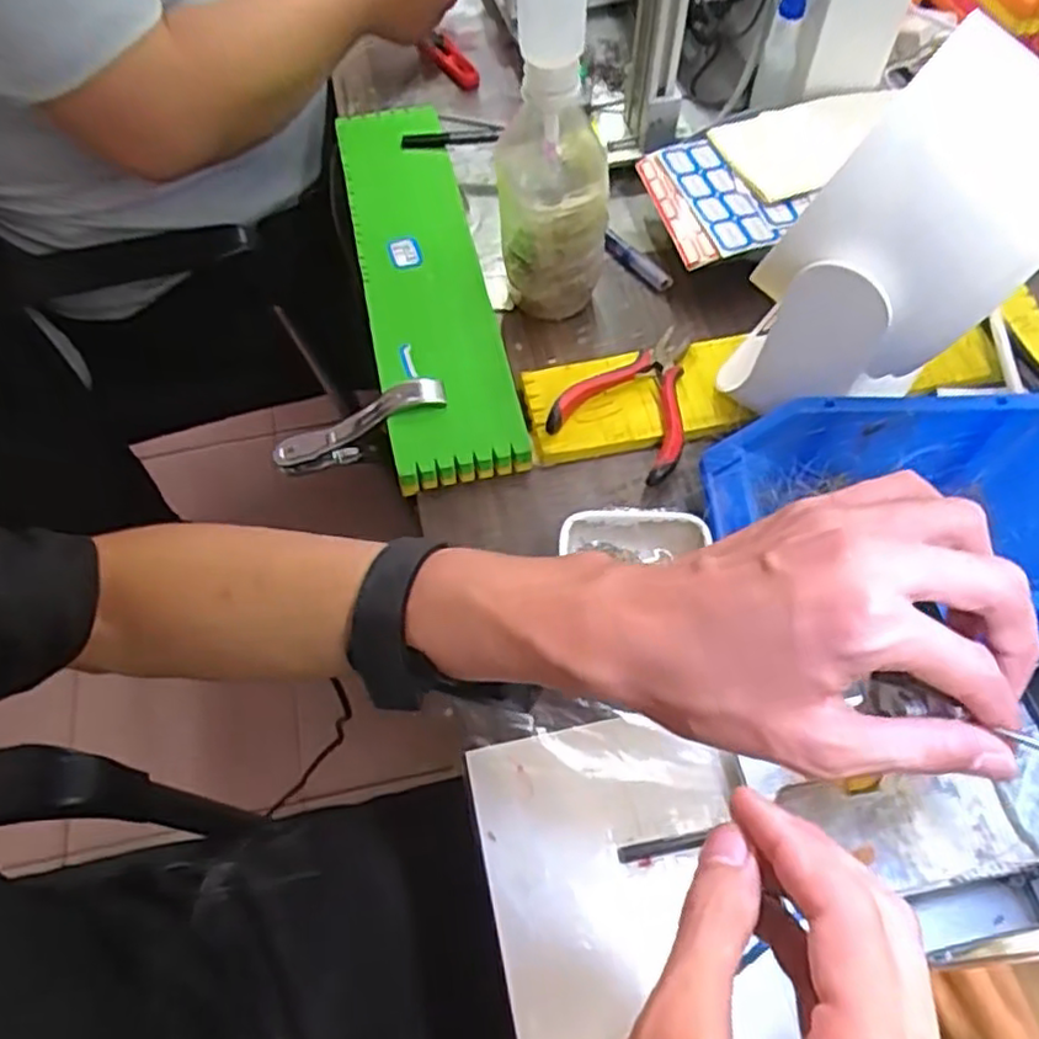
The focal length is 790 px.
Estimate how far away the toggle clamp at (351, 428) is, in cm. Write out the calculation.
Opposite edges: (279, 468), (443, 389)
Physical span parallel to the image plane ~ 11.6 cm
Span in pixels = sqrt((443 - 279)**2 + (468 - 389)**2) = 182 px
Distance = focal length * physical span / span in pixels = 790 * 11.6 / 182 = 50.4 cm
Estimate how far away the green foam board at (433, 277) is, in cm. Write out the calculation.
Opposite edges: (386, 110), (469, 482)
Physical span parallel to the image plane ~ 26.6 cm
Span in pixels = sqrt((469 - 386)**2 + (482 - 110)**2) = 381 px
Distance = focal length * physical span / span in pixels = 790 * 26.6 / 381 = 55.2 cm
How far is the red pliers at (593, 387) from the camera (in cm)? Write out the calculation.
Opposite edges: (663, 333), (663, 480)
Physical span parallel to the image plane ~ 9.0 cm
Span in pixels = 480 - 333 = 147 px
Distance = focal length * physical span / span in pixels = 790 * 9.0 / 147 = 48.4 cm
